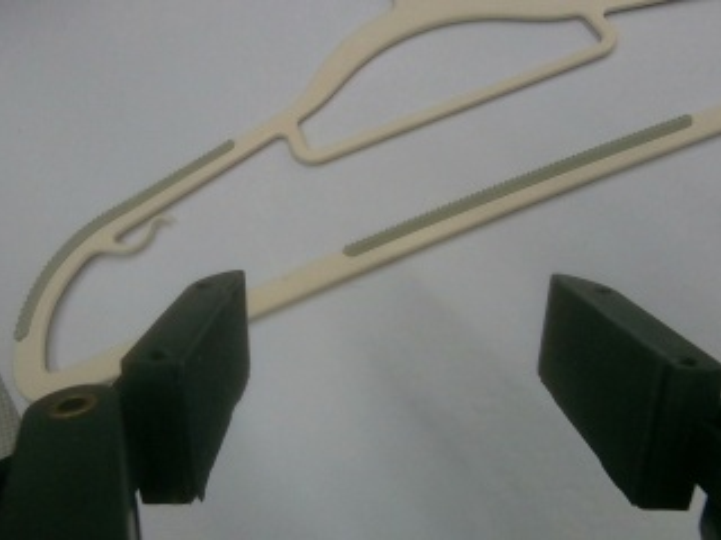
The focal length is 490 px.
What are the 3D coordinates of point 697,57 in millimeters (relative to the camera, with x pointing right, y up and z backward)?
(147, 93, -216)

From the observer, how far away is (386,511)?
0.157 metres

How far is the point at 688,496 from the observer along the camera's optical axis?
0.072 meters

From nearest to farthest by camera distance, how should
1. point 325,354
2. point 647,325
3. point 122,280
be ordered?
1. point 647,325
2. point 325,354
3. point 122,280

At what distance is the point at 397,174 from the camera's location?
208mm

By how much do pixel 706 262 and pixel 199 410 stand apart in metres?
0.184

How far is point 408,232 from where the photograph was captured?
0.195m

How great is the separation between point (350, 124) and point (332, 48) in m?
0.049

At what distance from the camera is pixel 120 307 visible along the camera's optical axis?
19.6 cm

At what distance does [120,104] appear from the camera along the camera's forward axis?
24.2 cm

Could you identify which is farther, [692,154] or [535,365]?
[692,154]

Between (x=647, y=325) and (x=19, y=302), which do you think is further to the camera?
(x=19, y=302)

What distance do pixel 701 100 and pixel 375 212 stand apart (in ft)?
0.477

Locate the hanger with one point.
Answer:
[460,219]

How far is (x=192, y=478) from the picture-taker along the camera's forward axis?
7.0 centimetres

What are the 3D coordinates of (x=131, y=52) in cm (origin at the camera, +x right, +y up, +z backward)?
(-12.1, 11.5, -25.6)

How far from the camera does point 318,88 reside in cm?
22.9

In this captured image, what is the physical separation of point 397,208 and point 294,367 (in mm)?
76
